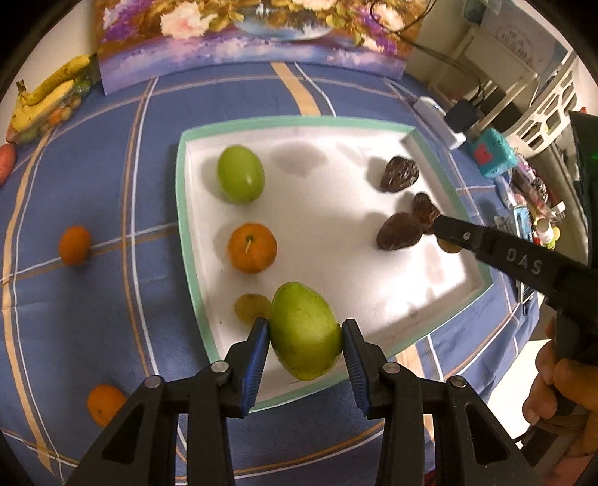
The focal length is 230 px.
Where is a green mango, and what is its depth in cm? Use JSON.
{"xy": [304, 331], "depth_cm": 10.3}
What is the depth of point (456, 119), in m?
0.276
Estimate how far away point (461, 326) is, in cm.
20.7
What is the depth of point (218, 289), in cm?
16.2
